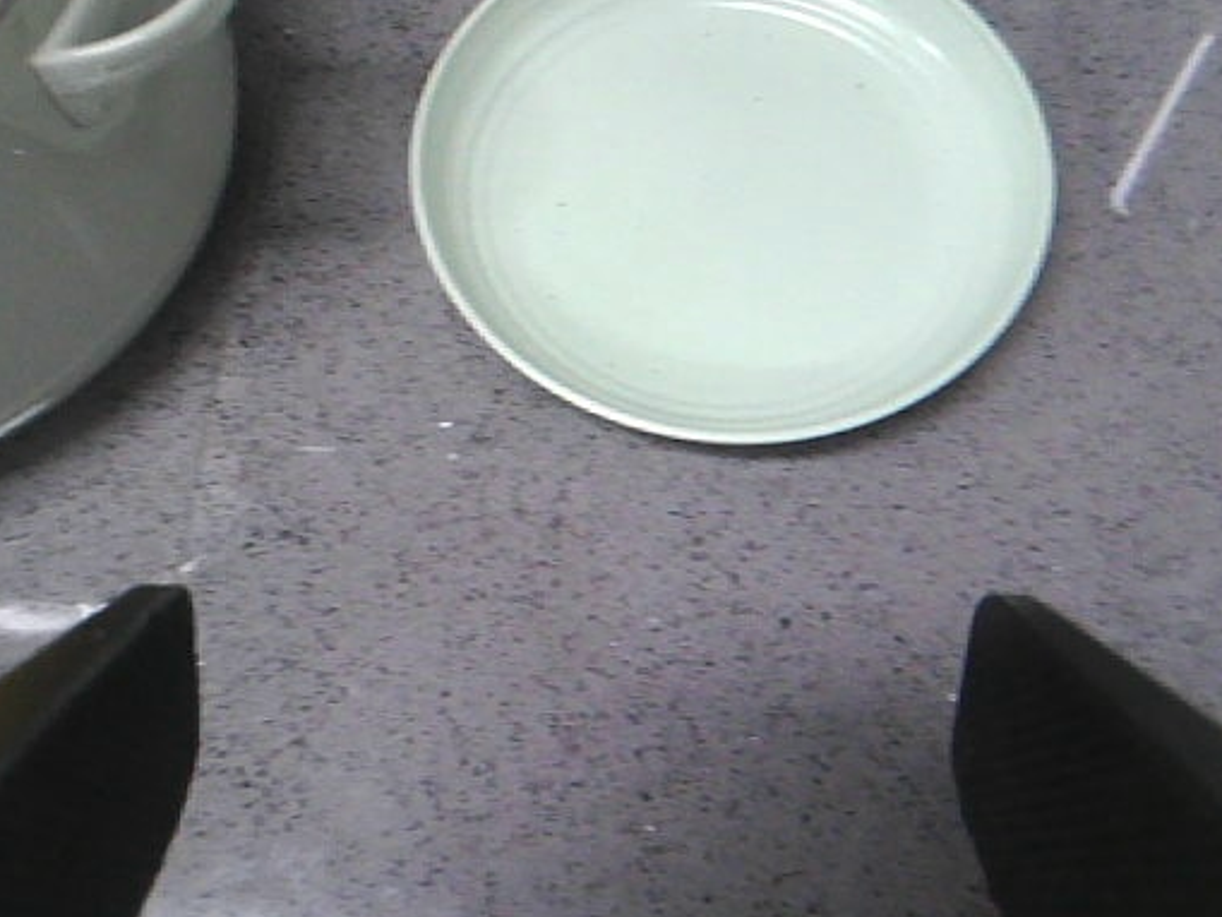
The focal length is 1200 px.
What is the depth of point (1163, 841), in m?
0.086
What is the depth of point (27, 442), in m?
0.364
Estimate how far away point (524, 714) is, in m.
0.327
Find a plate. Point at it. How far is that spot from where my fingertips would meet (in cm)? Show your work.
Where the fingertips would meet: pixel (594, 681), depth ~ 12.0 cm
Plate: pixel (731, 171), depth ~ 39.1 cm
Forward = object depth - fingertip depth = 39.1 - 12.0 = 27.1 cm
Right of the fingertips ~ 4.5 cm
Down from the fingertips ~ -9.9 cm
Straight-line distance = sqrt(forward**2 + right**2 + down**2) = sqrt(27.1**2 + 4.5**2 + (-9.9)**2) = 29.2 cm
